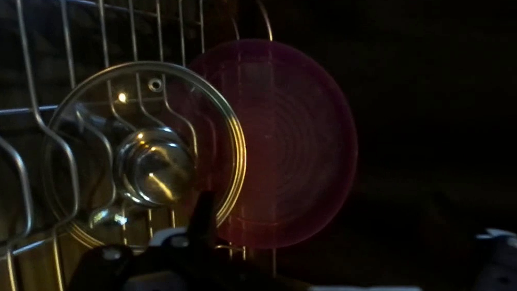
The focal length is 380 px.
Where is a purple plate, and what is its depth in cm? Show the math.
Pixel: (307, 146)
Endpoints: (262, 39), (298, 242)
Size in the image = √((298 − 262)² + (242 − 39)²) = 206 px
Real size ≈ 17.4 cm
Depth = focal length × real size / size in the image = 380 × 17.4 / 206 = 32.1 cm
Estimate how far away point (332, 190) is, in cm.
31.8
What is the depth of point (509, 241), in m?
0.116
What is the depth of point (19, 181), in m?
0.258
